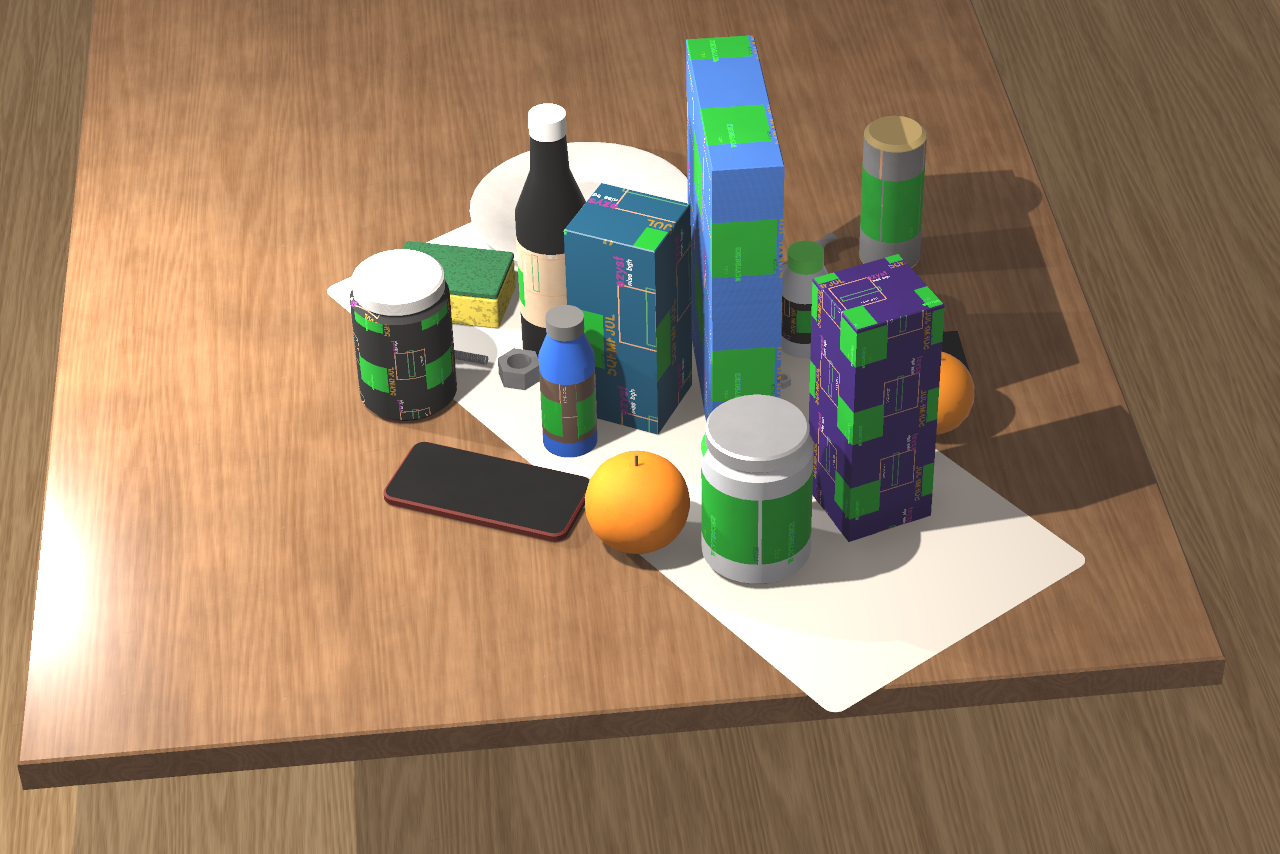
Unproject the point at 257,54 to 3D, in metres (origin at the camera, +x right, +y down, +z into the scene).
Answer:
(-0.375, -0.365, 2.671)

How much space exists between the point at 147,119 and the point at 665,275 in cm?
69.1

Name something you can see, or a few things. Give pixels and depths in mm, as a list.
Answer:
- jar (403, 335): 2163 mm
- box (734, 221): 2033 mm

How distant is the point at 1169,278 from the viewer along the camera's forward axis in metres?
3.658

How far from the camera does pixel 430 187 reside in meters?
2.487

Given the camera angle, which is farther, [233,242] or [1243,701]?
[1243,701]

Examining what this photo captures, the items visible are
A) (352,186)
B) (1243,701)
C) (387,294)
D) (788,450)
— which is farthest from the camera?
(1243,701)

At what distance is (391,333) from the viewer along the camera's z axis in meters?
2.162

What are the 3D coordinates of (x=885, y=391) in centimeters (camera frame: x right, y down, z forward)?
(18.2, -2.6, 201.9)

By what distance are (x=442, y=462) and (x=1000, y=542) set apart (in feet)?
1.462

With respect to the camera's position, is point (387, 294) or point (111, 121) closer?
point (387, 294)

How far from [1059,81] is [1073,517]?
79.93 inches

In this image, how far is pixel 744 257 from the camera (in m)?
2.054

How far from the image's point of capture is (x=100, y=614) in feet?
6.741

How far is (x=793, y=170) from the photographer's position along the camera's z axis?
8.192 ft

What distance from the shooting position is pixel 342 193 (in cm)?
248.2

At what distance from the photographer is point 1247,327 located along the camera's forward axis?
357.2 cm

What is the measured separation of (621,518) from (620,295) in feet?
0.625
